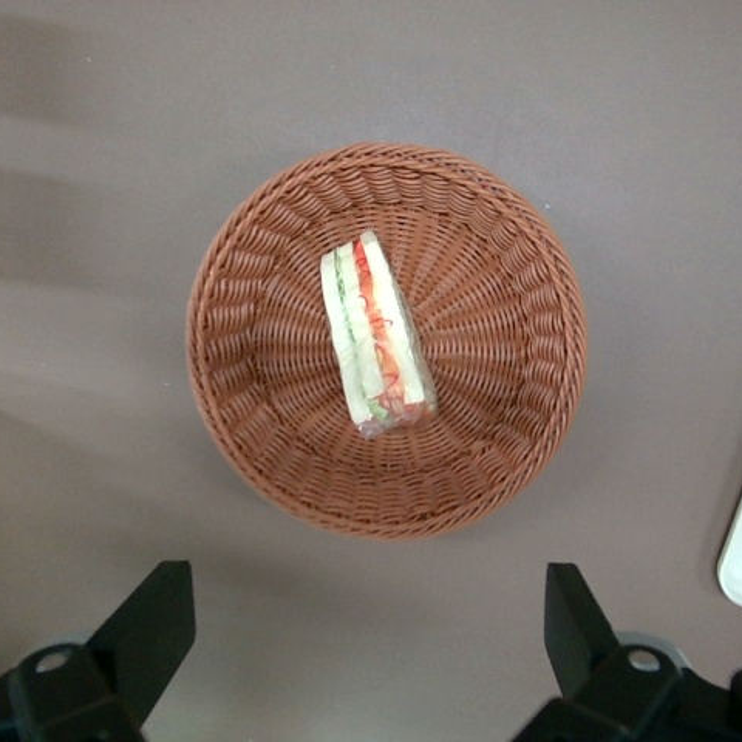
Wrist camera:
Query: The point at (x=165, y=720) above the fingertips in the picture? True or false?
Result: False
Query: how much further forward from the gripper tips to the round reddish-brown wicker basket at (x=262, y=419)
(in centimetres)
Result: Around 31.9 centimetres
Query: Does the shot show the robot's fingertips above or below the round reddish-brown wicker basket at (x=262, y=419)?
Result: Below
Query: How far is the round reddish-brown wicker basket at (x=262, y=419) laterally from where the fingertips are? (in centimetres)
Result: 11.2 centimetres to the left
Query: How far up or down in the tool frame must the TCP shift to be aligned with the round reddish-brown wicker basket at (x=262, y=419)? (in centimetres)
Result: 3.4 centimetres down
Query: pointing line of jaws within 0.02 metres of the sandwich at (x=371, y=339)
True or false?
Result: False
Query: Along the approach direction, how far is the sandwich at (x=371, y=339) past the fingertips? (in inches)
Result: Around 9.2 inches
